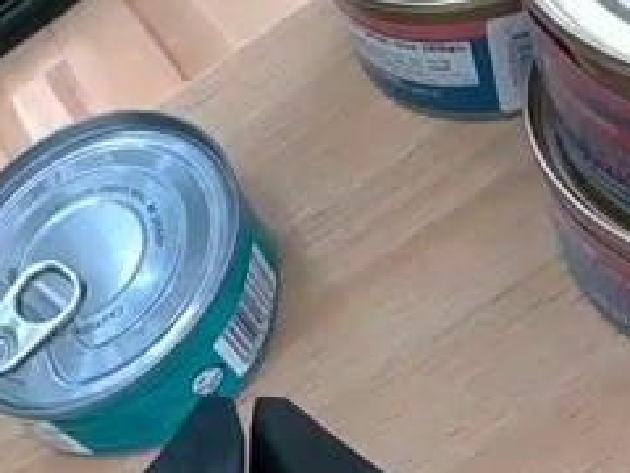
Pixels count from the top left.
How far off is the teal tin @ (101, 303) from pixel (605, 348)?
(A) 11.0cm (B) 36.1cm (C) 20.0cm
(A)
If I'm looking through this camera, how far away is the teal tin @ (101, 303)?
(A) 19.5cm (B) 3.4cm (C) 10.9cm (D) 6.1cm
(A)
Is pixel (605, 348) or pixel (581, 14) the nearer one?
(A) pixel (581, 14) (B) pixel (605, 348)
(A)
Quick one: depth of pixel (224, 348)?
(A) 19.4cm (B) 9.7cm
(A)
